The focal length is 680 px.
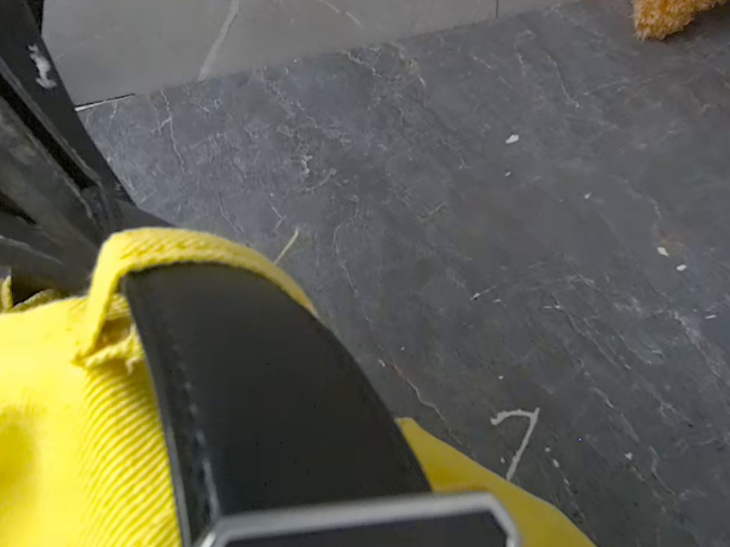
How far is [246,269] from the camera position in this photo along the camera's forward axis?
5.03 inches

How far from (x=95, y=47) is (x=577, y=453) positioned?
53.9cm

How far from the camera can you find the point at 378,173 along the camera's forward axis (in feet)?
1.56

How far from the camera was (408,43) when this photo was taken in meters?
0.57

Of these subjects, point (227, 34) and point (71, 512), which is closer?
point (71, 512)

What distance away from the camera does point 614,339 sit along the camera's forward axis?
0.37 metres

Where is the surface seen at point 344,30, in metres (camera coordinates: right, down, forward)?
(-0.021, -0.218, 0.644)

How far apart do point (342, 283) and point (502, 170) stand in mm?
134

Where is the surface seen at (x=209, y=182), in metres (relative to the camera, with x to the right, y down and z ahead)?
(-0.115, -0.063, 0.493)

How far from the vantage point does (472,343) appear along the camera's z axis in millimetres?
379

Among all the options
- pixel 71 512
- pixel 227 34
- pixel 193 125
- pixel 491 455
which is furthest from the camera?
pixel 227 34

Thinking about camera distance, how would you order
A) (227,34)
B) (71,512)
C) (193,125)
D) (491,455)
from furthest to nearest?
(227,34) → (193,125) → (491,455) → (71,512)

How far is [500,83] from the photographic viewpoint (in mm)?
516

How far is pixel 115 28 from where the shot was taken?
614 millimetres

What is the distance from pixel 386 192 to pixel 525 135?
0.11 meters

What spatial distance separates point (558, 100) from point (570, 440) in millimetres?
254

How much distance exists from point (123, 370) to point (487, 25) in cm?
51.1

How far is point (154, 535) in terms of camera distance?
0.12m

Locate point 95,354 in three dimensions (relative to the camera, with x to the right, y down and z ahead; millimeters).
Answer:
(-50, 14, 126)

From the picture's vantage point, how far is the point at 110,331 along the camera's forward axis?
4.92 inches

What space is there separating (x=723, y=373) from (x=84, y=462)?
12.59 inches

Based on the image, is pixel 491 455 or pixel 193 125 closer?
pixel 491 455
